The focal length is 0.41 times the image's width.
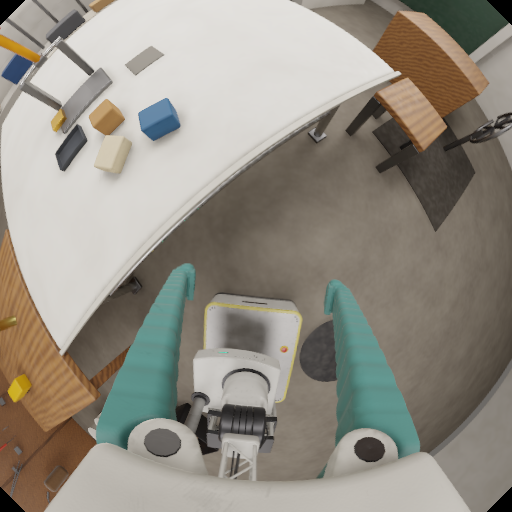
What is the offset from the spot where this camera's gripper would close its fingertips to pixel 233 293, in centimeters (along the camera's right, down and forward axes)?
(-15.1, 19.5, 101.6)

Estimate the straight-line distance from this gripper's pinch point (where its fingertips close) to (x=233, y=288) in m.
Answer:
1.037

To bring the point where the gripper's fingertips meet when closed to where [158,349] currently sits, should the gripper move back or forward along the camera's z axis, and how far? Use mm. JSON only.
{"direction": "back", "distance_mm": 219}

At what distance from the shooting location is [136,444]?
0.093ft

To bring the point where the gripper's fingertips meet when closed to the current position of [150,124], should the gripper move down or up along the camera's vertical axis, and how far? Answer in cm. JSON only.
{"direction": "up", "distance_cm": 39.8}

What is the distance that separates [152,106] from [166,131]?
0.091 meters

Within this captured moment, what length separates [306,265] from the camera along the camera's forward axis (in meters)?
1.292

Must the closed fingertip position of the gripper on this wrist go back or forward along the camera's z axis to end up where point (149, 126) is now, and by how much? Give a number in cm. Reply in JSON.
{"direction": "forward", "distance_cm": 13.1}

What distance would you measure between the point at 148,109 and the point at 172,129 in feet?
0.323

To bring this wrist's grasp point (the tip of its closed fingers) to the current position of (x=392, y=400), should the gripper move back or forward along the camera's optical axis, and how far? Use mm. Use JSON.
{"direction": "back", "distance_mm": 246}

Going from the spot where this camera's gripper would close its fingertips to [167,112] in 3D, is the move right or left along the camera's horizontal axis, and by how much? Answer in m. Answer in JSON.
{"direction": "left", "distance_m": 0.241}

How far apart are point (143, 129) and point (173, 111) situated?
0.097m

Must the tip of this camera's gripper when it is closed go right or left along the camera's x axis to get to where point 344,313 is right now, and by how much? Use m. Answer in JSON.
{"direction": "right", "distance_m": 0.070}

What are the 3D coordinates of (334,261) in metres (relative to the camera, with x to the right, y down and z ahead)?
(0.511, 0.036, 1.287)

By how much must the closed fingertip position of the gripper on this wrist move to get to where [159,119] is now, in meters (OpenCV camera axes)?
(-0.263, -0.408, 0.127)

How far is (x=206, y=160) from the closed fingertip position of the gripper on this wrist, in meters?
0.398

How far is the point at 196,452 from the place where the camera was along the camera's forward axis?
3.1 centimetres

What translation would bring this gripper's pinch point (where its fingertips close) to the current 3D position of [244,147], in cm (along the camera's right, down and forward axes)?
(-3.8, -33.9, 20.8)

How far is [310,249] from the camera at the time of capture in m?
1.284

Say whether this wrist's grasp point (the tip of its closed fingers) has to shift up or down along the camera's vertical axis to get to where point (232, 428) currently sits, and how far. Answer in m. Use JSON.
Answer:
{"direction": "down", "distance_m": 0.485}
